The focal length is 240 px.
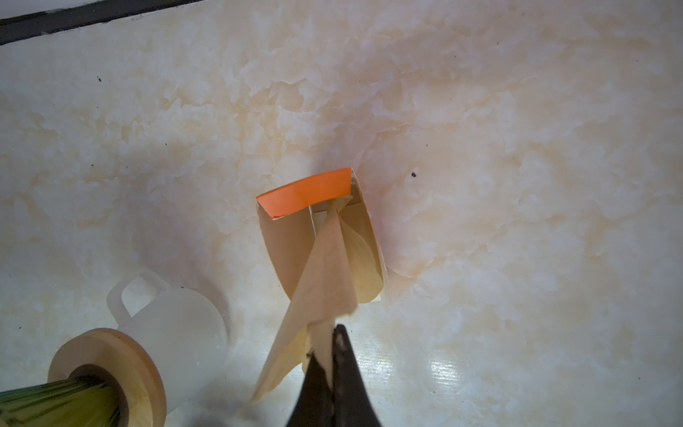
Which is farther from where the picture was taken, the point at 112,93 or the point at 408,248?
the point at 112,93

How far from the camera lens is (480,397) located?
0.221 m

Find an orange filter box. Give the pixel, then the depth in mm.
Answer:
(307, 192), 124 mm

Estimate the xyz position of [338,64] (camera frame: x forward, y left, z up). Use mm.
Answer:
(227, -6, 123)

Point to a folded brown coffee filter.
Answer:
(324, 273)

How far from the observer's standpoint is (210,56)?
0.252 metres

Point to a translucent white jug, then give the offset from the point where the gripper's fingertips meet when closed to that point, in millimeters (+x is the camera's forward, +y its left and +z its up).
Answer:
(173, 325), offset (124, 143, -54)

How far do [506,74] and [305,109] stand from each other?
0.584ft

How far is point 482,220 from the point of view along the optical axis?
212 mm

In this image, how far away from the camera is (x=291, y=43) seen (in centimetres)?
23.5

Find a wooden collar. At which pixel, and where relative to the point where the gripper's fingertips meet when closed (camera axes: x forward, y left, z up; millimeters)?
(107, 365), offset (80, 162, -61)

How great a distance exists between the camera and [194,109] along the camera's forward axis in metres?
0.259

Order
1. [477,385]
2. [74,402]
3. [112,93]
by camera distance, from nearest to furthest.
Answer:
[74,402], [477,385], [112,93]

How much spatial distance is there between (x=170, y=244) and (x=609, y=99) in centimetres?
43.2

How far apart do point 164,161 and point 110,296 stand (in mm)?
177

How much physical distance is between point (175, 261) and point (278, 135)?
0.181 metres

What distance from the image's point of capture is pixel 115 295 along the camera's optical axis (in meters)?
0.295

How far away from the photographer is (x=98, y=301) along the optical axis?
30.1 cm

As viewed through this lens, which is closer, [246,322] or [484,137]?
[484,137]

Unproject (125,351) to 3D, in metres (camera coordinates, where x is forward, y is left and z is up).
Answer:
(0.174, 0.150, -0.101)

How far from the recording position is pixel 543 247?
0.204m
